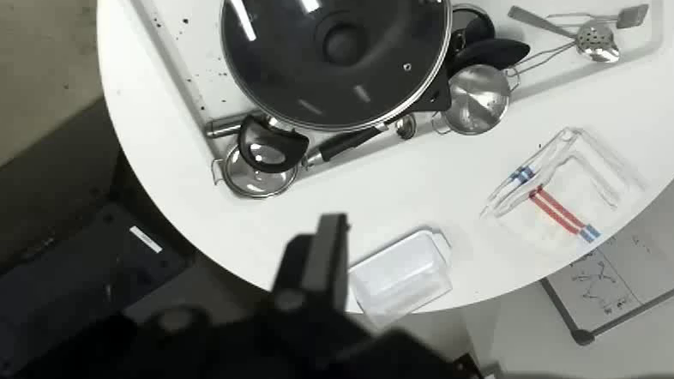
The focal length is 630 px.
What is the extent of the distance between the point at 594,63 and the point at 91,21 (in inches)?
43.74

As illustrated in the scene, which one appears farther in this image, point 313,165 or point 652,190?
point 652,190

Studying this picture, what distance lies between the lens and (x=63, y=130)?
1.55 meters

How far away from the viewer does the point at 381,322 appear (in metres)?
1.09

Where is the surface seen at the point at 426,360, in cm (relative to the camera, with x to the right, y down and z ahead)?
(1.3, 2.5, 9.3)

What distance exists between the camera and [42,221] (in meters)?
1.24

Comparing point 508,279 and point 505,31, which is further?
point 508,279

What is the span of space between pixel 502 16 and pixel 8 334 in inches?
43.80

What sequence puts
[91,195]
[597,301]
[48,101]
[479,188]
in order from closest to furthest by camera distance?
[479,188], [91,195], [597,301], [48,101]

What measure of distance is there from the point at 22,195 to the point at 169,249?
0.41m

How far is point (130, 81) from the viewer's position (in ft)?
2.59

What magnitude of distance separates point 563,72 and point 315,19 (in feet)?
1.27

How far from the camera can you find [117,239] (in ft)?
3.90

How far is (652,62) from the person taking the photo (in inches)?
34.07

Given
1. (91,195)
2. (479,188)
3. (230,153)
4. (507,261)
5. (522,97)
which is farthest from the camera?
(91,195)

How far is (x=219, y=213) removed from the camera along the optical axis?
915 mm

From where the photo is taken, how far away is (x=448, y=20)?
0.67 meters

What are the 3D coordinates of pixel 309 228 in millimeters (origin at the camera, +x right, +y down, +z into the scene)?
(-40, 58, 953)

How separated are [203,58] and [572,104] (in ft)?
1.70

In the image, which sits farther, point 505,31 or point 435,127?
point 435,127

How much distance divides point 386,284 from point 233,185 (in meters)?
0.36

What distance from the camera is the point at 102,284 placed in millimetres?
1256

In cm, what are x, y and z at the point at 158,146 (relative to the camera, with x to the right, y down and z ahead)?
(-23.0, -5.7, 84.3)
